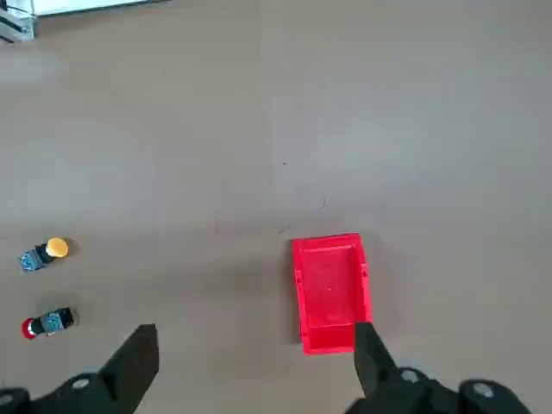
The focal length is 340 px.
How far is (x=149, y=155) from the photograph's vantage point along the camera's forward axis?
0.602m

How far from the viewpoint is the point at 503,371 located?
57.5 cm

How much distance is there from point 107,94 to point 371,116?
47.1 cm

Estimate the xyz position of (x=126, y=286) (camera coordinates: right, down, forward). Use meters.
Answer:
(-0.284, 0.147, 0.625)

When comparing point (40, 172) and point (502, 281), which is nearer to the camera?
point (502, 281)

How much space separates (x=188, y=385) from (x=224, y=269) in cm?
23.9

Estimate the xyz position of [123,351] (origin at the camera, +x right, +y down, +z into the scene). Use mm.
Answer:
(-55, 51, 118)

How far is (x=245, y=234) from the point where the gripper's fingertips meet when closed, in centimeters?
44.4

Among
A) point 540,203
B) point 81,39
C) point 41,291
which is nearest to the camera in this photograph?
point 540,203

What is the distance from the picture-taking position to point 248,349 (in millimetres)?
613

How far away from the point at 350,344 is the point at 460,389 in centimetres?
46.3

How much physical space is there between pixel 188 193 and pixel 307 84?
28.3cm

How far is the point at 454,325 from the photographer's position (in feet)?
1.894

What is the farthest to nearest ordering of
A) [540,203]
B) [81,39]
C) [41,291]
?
1. [41,291]
2. [81,39]
3. [540,203]

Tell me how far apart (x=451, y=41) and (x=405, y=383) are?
610 mm

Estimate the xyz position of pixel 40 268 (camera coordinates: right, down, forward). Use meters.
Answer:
(-0.453, 0.115, 0.635)

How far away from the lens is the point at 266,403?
61.8cm

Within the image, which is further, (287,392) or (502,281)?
(287,392)

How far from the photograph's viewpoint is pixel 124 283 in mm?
625

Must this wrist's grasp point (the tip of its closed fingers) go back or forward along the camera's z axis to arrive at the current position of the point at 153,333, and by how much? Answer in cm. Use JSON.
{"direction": "back", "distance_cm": 2.2}

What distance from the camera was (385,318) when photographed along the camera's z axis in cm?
58.7

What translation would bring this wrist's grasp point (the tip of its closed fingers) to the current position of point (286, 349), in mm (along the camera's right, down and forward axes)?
(26, 203, 451)

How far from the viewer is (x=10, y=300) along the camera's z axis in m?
0.648

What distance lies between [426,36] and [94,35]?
22.74 inches

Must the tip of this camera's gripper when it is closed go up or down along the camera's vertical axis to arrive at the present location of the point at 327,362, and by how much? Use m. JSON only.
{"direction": "down", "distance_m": 0.225}

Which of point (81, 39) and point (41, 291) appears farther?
point (41, 291)

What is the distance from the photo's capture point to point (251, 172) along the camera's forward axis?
0.588 metres
